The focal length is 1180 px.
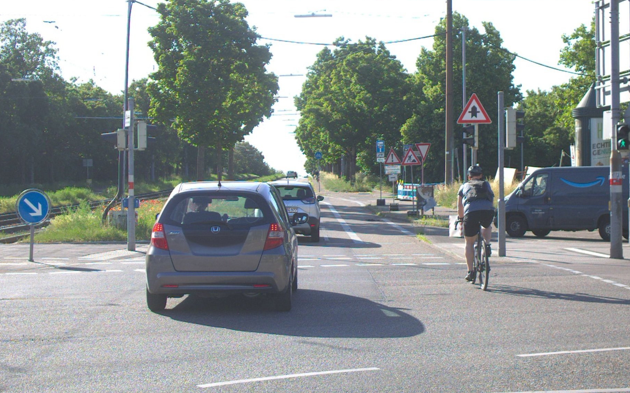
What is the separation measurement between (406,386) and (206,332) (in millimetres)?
3522

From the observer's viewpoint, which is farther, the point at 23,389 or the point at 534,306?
the point at 534,306

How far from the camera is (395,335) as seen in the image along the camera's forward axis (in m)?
11.2

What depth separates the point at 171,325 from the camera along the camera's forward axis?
12041 millimetres

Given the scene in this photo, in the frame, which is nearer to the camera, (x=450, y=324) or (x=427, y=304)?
(x=450, y=324)

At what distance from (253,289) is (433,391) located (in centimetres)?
471

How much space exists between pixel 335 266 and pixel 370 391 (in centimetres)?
1214

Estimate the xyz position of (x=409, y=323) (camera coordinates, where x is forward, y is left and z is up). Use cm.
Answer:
(1219, -97, -131)

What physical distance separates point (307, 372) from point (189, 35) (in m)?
40.1

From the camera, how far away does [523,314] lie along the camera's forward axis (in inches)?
521

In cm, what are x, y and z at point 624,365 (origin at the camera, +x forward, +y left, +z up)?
(926, -243, -132)

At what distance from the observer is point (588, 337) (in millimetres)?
11016

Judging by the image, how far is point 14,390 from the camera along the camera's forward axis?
8299 mm

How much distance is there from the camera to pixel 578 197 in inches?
1385

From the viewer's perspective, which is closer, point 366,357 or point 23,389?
point 23,389

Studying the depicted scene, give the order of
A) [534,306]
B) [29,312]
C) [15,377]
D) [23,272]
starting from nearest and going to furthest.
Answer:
[15,377]
[29,312]
[534,306]
[23,272]

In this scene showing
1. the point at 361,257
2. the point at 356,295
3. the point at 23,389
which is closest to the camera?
the point at 23,389

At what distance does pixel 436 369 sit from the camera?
9166mm

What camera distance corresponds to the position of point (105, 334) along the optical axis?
37.0 feet

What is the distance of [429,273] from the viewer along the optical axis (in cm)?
1888

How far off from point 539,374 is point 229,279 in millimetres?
4587

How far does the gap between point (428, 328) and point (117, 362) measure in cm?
351

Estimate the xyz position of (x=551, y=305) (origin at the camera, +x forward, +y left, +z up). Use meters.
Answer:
(14.06, -2.81, -1.29)
